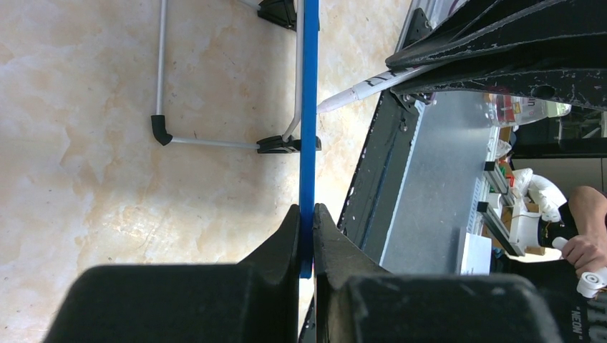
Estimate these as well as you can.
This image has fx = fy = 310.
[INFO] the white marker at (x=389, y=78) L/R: right
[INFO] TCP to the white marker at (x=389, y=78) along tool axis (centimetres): 8
